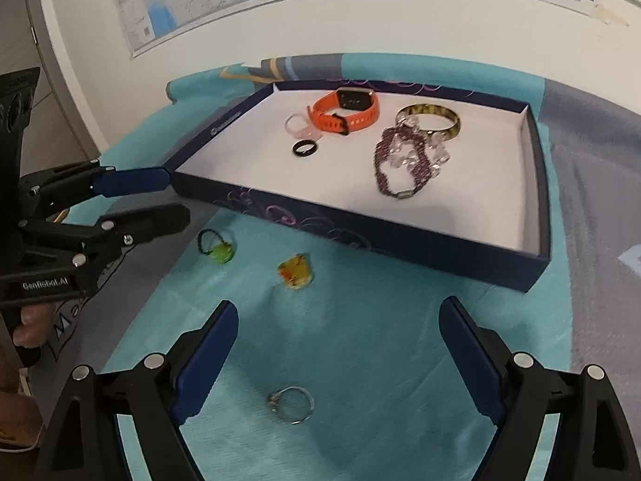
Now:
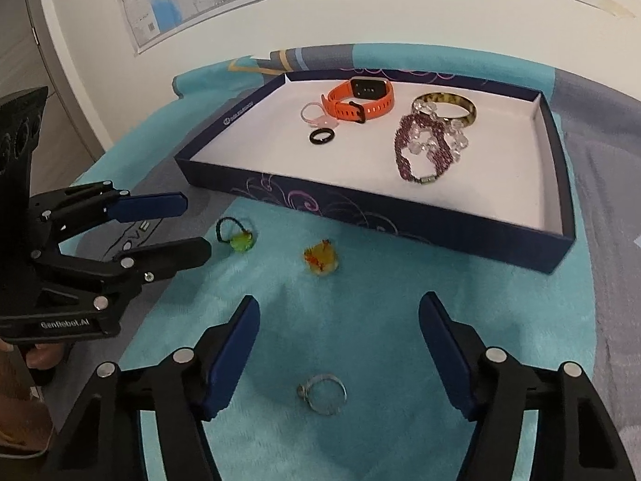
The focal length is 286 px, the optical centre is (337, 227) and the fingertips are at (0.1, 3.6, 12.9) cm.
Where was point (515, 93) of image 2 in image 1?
[501, 104]
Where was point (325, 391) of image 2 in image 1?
[293, 401]
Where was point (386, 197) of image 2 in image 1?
[359, 215]
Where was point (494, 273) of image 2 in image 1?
[467, 291]
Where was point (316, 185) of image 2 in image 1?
[292, 201]
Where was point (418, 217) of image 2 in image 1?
[391, 235]
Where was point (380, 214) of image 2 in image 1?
[354, 231]
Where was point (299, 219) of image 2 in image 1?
[277, 233]
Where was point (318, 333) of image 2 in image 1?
[289, 345]
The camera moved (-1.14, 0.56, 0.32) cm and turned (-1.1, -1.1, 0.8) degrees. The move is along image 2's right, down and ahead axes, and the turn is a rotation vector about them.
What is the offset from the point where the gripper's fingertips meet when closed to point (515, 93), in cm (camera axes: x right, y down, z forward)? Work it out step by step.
In image 1: (501, 104)
Lens distortion: too large to triangulate
Estimated depth ~ 21.1 cm
Right of the camera ~ 16.9 cm
Down from the camera ~ -12.7 cm
From the fingertips = (right, down, depth) - fingertips = (16.9, -12.7, 21.1) - (0.1, 3.6, 12.9) = (16.8, -16.3, 8.2) cm
If I closed now, would that point be between the fingertips? no
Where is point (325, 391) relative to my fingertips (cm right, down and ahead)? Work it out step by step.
In image 1: (293, 401)
Lens distortion: too large to triangulate
Estimated depth ~ 11.2 cm
Right of the camera ~ -0.5 cm
Down from the camera ~ 7.3 cm
From the fingertips = (right, down, depth) - fingertips = (-0.5, 7.3, 11.2) - (0.1, 3.6, 12.9) = (-0.6, 3.7, -1.7) cm
If I closed now, would that point be between the fingertips? no
